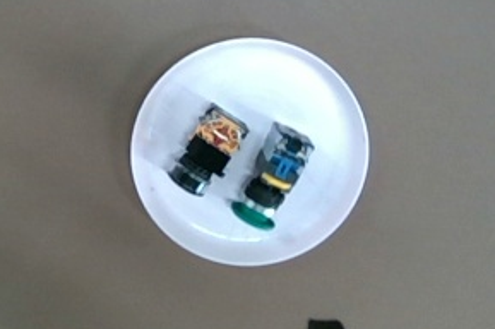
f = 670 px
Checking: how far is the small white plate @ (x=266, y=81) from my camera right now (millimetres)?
522 millimetres.
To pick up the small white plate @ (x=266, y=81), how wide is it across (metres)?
0.188 metres.
